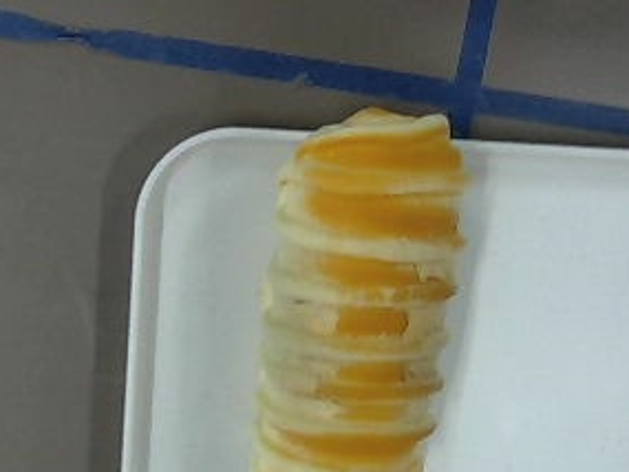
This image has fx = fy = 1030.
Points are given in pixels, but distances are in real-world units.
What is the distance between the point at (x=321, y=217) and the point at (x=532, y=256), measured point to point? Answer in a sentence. The distance from the point at (x=321, y=217) to the point at (x=532, y=256) is 10.1 cm.
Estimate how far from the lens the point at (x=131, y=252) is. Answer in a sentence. In this image, the depth of the point at (x=131, y=252) is roughly 37.1 cm.
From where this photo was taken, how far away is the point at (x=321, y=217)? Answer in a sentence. The range from the camera to the point at (x=321, y=217) is 33.8 cm.
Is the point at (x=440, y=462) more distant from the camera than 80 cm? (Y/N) N
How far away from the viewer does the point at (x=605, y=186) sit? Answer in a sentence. The camera sees the point at (x=605, y=186) at a depth of 39.9 cm.
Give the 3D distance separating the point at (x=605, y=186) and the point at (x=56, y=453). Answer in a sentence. The segment joining the point at (x=605, y=186) and the point at (x=56, y=453) has a length of 22.9 cm.
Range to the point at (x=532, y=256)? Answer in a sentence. The point at (x=532, y=256) lies at roughly 39.9 cm from the camera.
